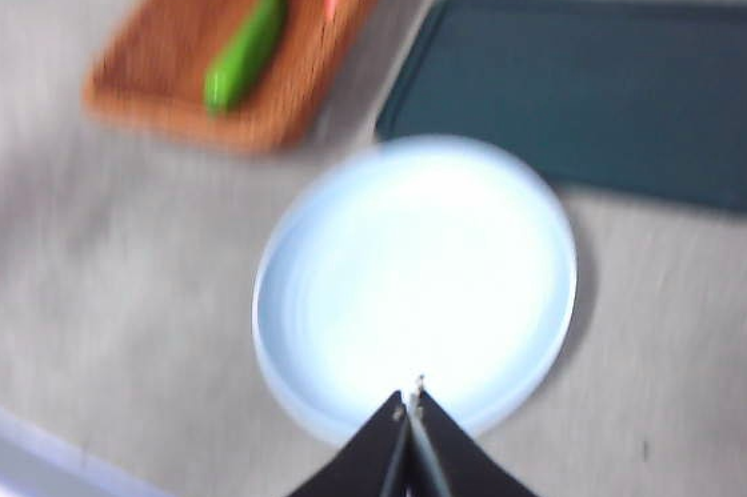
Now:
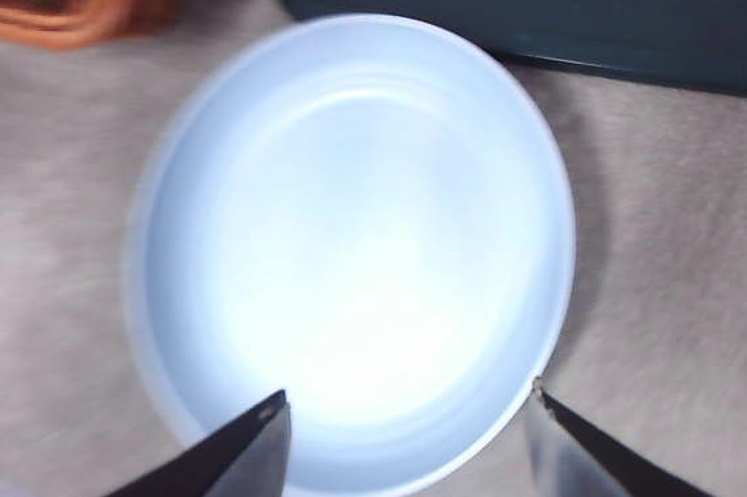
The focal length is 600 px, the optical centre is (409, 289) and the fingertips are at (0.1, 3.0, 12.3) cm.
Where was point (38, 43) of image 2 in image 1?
[224, 143]
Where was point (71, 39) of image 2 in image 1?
[249, 137]
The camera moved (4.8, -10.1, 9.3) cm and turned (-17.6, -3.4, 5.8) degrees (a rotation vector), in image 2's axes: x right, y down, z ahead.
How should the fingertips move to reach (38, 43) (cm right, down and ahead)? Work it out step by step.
In image 1: (224, 143)
Lens distortion: small
With the camera's turn undone = (224, 143) rotated by (17.6, 3.4, -5.8) degrees = (216, -49)
Disparity in x = 216 − 38 = 178 px
Pixels from centre = 216 − 409 = -193 px
Depth = (focal length × move right − pixels from centre × move ahead) / disparity = (600 × 4.8 − (-193) × 9.3) / 178 = (2880 − (-1794.9)) / 178 = 4674.9 / 178 = 26.3 cm
Right of the camera = (x − centre x) × depth / focal length = (38 − 409) × 26.3 / 600 = -16.3 cm
Down from the camera = (y − centre y) × depth / focal length = (43 − 289) × 26.3 / 600 = -10.8 cm
Offset = (right, down, depth) − fingertips = (-16.3, -10.8, 26.3) − (0.1, 3.0, 12.3) = (-16.4, -13.8, 14.0) cm
Would the fingertips close on that exact spot? no
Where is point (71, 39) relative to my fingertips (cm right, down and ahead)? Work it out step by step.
In image 1: (249, 137)
Lens distortion: small
With the camera's turn undone = (249, 137) rotated by (17.6, 3.4, -5.8) degrees = (242, -60)
Disparity in x = 242 − 71 = 171 px
Pixels from centre = 242 − 409 = -167 px
Depth = (focal length × move right − pixels from centre × move ahead) / disparity = (600 × 4.8 − (-167) × 9.3) / 171 = (2880 − (-1553.1)) / 171 = 4433.1 / 171 = 25.9 cm
Right of the camera = (x − centre x) × depth / focal length = (71 − 409) × 25.9 / 600 = -14.6 cm
Down from the camera = (y − centre y) × depth / focal length = (39 − 289) × 25.9 / 600 = -10.8 cm
Offset = (right, down, depth) − fingertips = (-14.6, -10.8, 25.9) − (0.1, 3.0, 12.3) = (-14.7, -13.8, 13.6) cm
Would the fingertips close on that exact spot? no
